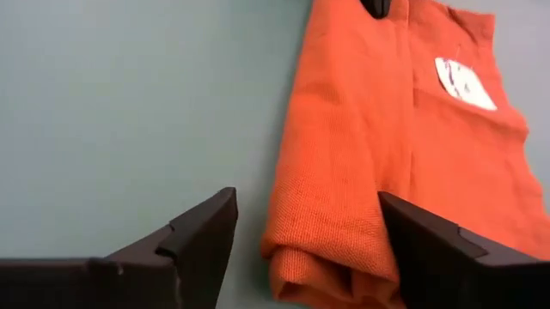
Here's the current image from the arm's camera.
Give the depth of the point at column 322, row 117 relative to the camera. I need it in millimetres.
114 mm, roughly.
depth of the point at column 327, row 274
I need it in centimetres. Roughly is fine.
It's 9 cm away.
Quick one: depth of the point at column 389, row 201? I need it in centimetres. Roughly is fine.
The camera is 9 cm from the point at column 389, row 201.
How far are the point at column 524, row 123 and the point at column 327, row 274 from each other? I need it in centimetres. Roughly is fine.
Straight line: 17 cm.
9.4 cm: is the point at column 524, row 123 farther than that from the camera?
yes
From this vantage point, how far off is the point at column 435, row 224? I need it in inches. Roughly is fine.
3 in from the camera.
